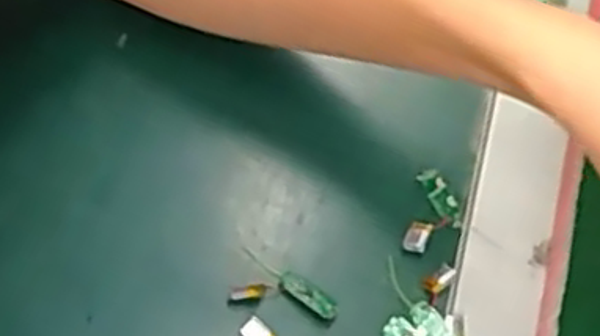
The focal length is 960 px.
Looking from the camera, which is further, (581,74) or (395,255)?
(395,255)

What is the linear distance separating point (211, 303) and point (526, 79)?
170mm

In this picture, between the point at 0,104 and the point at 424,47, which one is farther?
the point at 0,104

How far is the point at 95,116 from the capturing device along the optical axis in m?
0.456

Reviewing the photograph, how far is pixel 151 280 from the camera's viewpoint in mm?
427

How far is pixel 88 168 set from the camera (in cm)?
44.6

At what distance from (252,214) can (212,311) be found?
0.049 metres

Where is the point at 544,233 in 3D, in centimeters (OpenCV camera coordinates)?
(11.4, 3.0, 45.6)

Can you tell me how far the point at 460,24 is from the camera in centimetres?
35.1

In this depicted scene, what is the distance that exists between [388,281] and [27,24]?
0.213 metres

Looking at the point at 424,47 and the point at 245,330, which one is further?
the point at 245,330

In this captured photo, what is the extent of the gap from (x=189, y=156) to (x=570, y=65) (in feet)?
0.621

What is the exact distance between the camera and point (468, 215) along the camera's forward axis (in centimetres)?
44.7

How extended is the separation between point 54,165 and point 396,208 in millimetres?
161

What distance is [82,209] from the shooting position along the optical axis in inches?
17.25

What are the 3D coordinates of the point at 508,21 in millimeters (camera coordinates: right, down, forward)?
(75, -53, 346)

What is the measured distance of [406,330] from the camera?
1.379ft

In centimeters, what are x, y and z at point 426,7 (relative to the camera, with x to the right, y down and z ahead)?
(4.7, -6.0, 35.5)

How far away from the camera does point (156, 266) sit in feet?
1.412

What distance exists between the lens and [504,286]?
1.436ft

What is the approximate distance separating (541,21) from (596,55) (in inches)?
0.91
